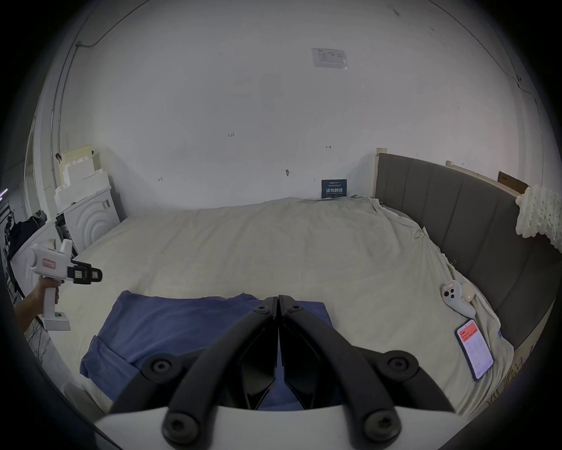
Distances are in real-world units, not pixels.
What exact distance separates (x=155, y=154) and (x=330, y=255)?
1365 millimetres

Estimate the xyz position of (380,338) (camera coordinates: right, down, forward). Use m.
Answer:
(0.208, 0.237, 0.256)

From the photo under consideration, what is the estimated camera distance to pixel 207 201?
1.14 metres

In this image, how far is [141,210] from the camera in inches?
46.26

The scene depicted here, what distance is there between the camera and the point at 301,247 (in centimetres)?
57.3

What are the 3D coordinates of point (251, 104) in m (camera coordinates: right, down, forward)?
(-0.187, -0.751, 0.846)

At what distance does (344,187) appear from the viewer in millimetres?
1075

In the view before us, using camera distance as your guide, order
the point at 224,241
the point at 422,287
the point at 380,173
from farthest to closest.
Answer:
the point at 380,173, the point at 224,241, the point at 422,287

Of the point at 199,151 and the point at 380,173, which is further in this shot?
the point at 199,151

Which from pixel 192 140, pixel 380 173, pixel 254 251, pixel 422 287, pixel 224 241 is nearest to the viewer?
pixel 422 287

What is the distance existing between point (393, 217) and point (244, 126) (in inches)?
38.60

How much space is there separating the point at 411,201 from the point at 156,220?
149.8 centimetres

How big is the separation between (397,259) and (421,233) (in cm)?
21.2

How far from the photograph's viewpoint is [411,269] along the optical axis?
0.39 metres

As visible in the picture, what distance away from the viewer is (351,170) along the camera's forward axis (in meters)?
1.02

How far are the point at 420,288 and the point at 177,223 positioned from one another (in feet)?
3.76

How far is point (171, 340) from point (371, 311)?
47.1 centimetres

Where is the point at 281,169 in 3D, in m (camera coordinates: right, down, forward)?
(0.002, -0.359, 1.038)

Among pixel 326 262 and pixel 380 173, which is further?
pixel 380 173

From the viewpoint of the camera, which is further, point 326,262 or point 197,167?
point 197,167

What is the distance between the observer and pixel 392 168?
736 mm

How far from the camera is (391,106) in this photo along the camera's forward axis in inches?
31.16

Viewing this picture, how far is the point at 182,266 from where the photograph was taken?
516 millimetres
